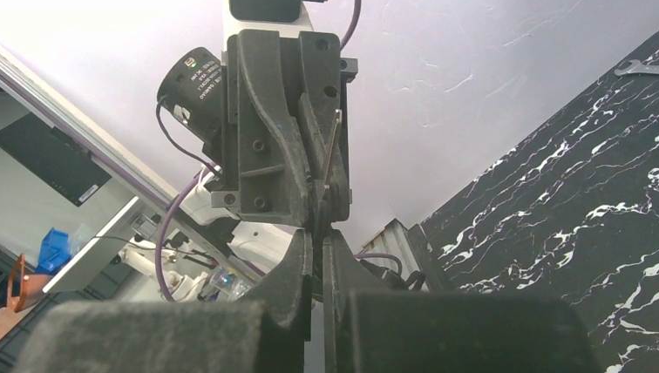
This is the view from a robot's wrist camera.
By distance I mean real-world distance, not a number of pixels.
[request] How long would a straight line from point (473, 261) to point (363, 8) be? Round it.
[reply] 45 cm
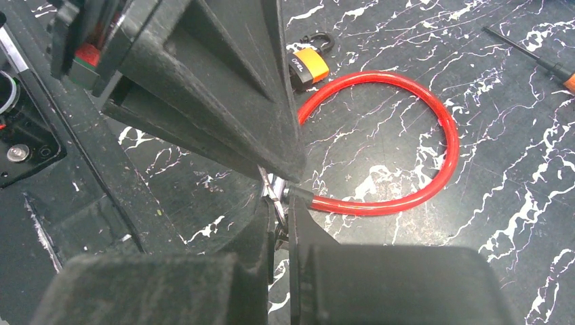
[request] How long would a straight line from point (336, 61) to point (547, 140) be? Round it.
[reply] 27 cm
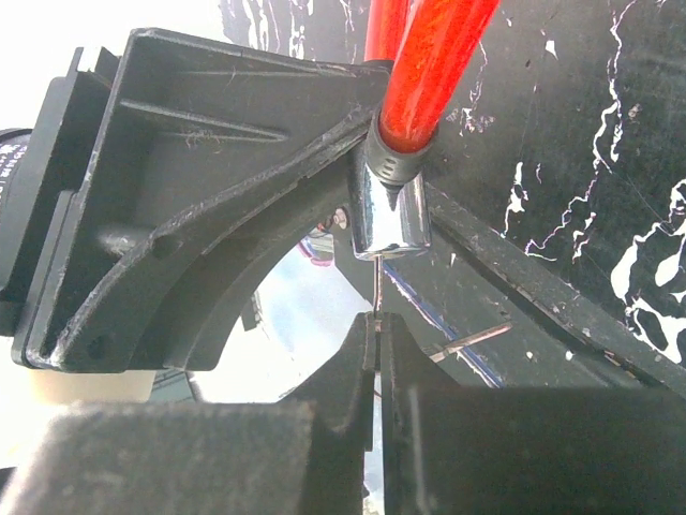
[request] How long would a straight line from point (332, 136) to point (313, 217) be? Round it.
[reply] 4 cm
